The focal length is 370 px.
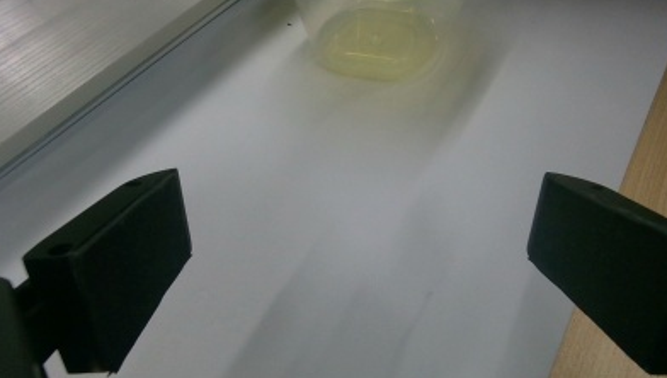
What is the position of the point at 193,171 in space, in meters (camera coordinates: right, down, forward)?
(-0.066, -0.008, 0.173)

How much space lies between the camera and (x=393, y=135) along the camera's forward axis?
0.18 m

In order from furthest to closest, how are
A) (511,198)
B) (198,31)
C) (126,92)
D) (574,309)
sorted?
(198,31), (126,92), (511,198), (574,309)

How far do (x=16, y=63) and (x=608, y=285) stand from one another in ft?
0.90

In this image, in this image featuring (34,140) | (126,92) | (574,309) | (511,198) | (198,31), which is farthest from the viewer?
(198,31)

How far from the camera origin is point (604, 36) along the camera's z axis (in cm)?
21.1

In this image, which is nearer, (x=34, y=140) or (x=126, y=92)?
(x=34, y=140)

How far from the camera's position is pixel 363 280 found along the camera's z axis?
0.14 m

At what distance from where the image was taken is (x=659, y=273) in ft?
0.19

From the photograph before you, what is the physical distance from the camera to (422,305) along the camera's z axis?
13.3 cm

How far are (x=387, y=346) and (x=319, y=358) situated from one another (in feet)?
0.08

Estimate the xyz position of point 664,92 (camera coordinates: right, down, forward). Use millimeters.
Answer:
(166, -48, 185)

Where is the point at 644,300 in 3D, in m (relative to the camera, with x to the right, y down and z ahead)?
(0.053, 0.019, 0.062)

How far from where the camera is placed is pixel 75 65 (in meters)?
0.20

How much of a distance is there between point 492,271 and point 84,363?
12.8cm

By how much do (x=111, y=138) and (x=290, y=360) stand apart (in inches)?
5.61

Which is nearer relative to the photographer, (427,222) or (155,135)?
(427,222)

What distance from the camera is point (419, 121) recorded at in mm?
182

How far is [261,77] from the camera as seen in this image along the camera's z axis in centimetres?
20.6

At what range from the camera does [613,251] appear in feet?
0.22

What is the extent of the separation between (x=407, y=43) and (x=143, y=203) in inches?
7.14

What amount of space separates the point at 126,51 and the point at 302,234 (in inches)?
5.63
